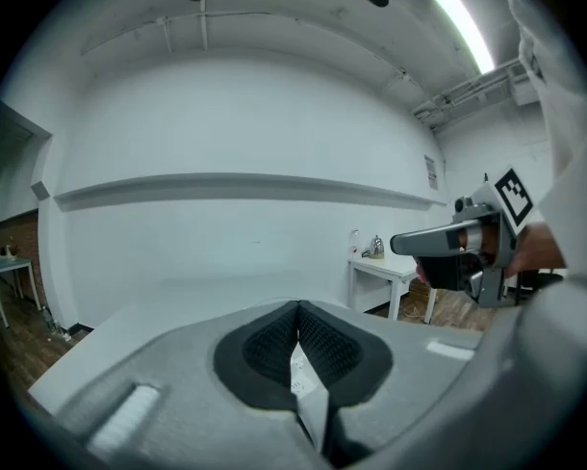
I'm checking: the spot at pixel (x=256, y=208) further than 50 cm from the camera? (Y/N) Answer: Y
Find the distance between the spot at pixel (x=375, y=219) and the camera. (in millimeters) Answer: 1527 mm
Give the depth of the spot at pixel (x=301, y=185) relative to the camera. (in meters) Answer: 1.254 m
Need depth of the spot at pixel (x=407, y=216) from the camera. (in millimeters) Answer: 1734 mm
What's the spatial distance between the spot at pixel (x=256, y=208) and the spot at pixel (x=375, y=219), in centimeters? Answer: 130.7 cm
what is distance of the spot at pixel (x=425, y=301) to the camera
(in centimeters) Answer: 146.2 cm
